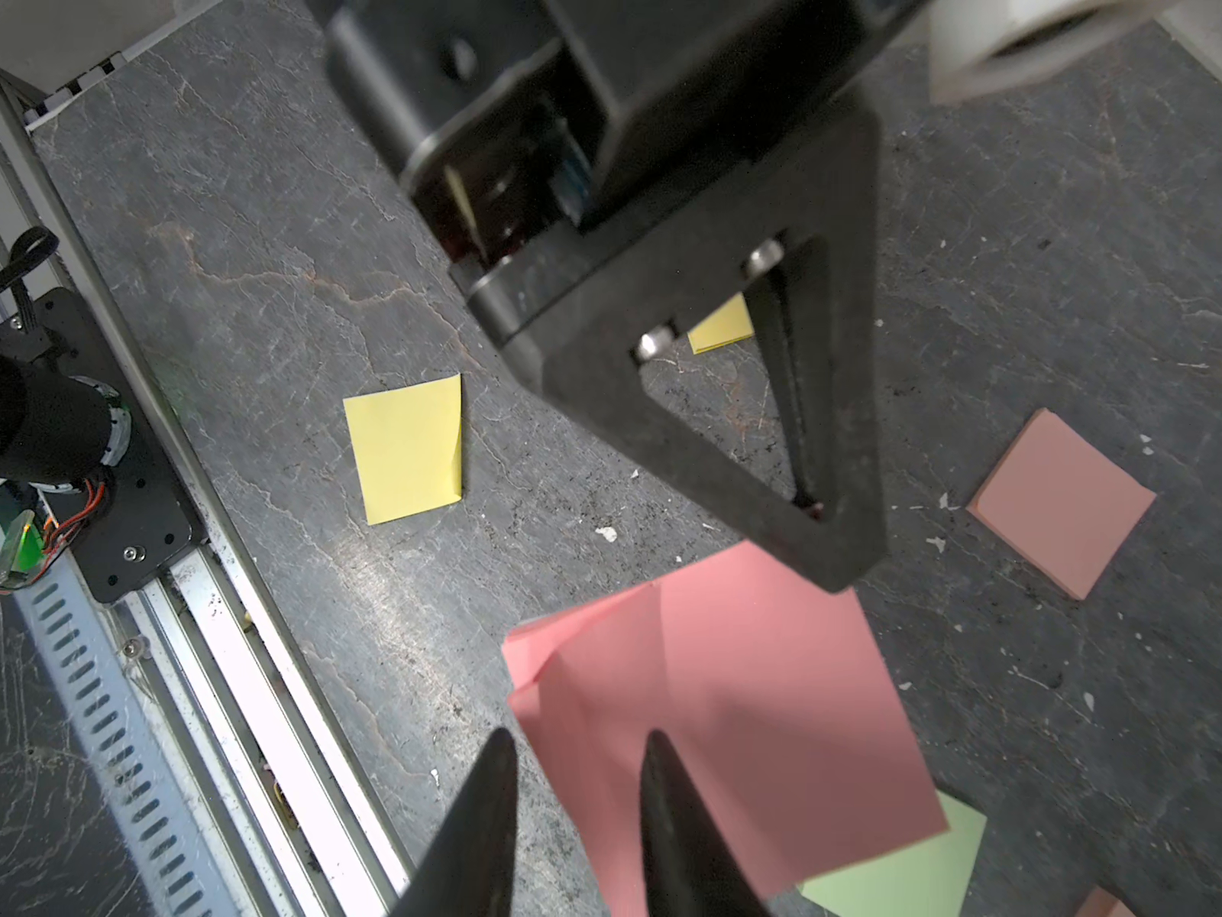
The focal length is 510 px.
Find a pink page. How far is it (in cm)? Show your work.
Location: (735, 660)
Edges: (561, 801), (885, 670)
Apparent size = sqrt((885 - 561)^2 + (801 - 670)^2) = 349 px
True size ≈ 7.4 cm
Depth = focal length * true size / apparent size = 510 * 7.4 / 349 = 10.8 cm
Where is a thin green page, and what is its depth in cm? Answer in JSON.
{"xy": [909, 883], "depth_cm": 27.5}
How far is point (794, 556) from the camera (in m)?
0.101
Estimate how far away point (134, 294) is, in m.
0.353
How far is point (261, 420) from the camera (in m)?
0.336
